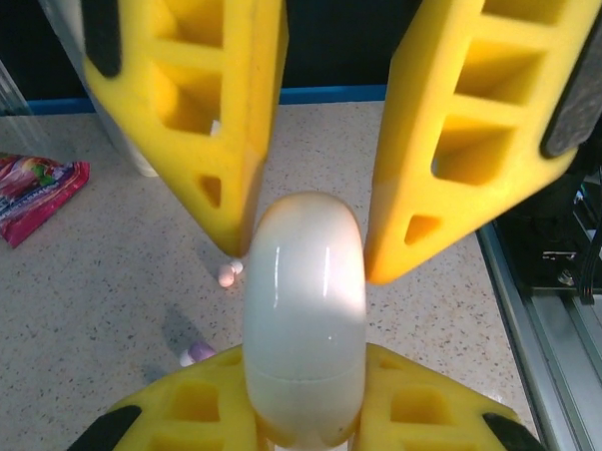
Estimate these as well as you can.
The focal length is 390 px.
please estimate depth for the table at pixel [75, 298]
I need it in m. I'd estimate 0.345 meters.
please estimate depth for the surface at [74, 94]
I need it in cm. 69.3 centimeters, roughly.
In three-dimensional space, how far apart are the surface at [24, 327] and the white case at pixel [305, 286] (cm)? About 36.3 centimeters apart.
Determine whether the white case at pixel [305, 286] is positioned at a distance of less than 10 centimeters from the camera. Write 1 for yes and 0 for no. 1
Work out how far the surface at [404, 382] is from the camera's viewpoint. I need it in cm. That's 6.8 centimeters.
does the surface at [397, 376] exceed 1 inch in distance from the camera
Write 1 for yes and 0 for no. 1
